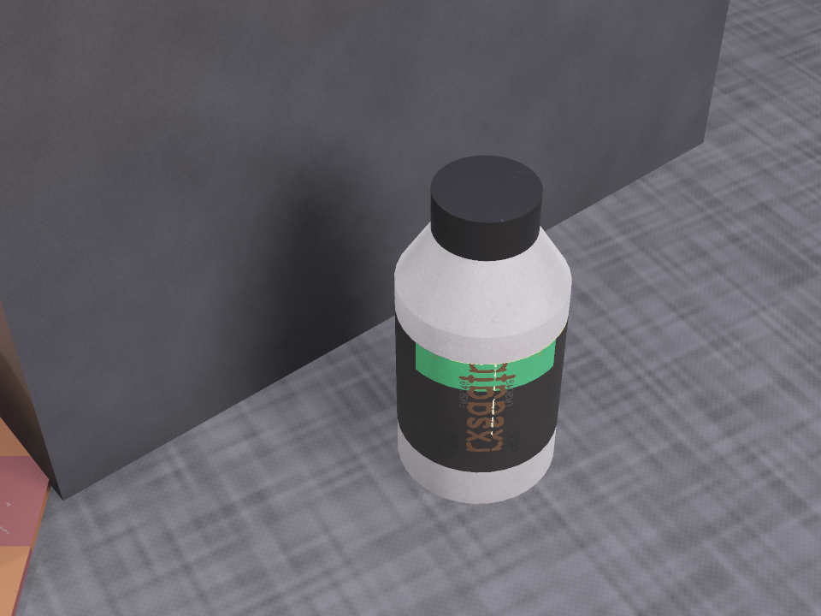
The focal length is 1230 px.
How much distance separates the camera from the surface at <388, 292>? (in centimeters)
Answer:
43
From where this photo was taken, how far away is the bottle near <481, 335>? (in centimeters)
Answer:
33
how far apart the surface at <391, 143> and the surface at <680, 121>
(in centimeters)
Answer:
16
Which one is less deep in the scene, the surface at <716, 555> or the surface at <680, 121>?
Answer:
surface at <716, 555>
From the camera, how far is the surface at <393, 19>? (in centimeters)
Answer:
36
Work out how far the surface at <391, 143> is from the camera's viewpoint. (in centimeters)
Answer:
39
how far is the surface at <388, 292> from the bottle near <481, 335> in real life
(in centimeters)
Answer:
11
